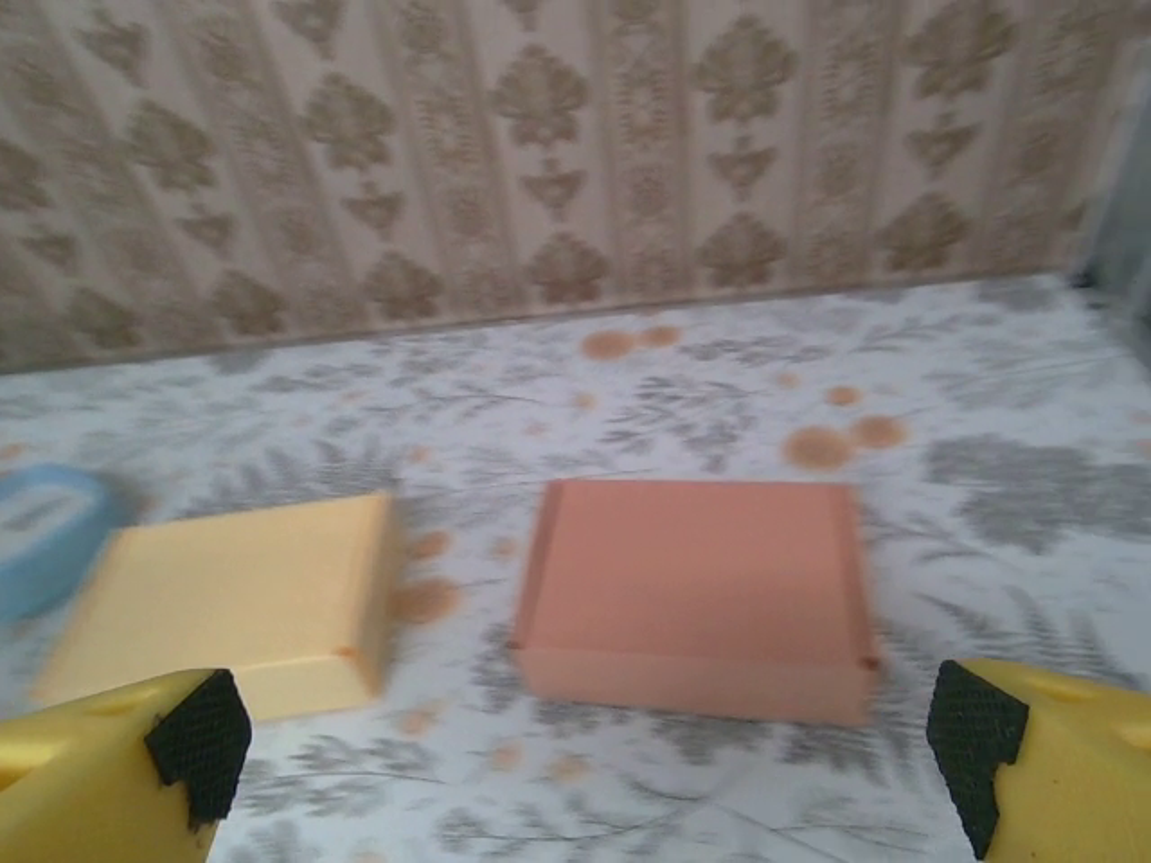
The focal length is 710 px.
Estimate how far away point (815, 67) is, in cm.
47.4
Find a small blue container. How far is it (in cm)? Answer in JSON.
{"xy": [58, 511], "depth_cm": 42.2}
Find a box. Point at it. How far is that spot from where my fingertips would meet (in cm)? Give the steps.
Where the fingertips would meet: at (589, 698), depth ≈ 9.3 cm
Box: at (693, 597), depth ≈ 30.8 cm
Ahead = object depth − fingertip depth = 30.8 − 9.3 = 21.5 cm
Right of the fingertips ≈ 4.8 cm
Down from the fingertips ≈ 3.8 cm
Total distance = √(ahead² + right² + down²) = √(21.5² + 4.8² + 3.8²) = 22.4 cm
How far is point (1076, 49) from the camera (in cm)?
46.2
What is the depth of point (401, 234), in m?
0.564
